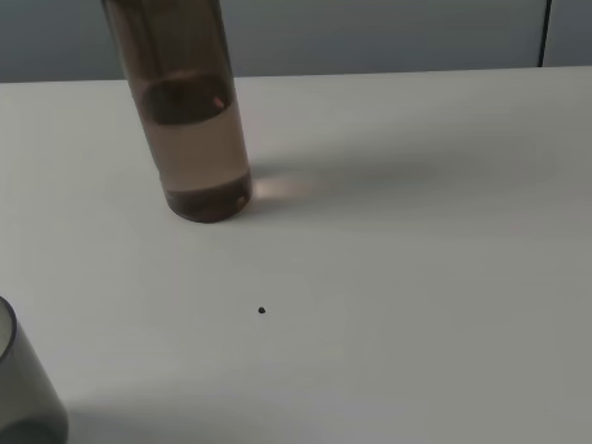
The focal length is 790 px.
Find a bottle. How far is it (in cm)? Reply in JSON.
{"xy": [167, 26], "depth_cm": 45.0}
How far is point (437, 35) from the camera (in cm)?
76.7
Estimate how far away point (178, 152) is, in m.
0.515
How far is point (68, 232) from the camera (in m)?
0.560
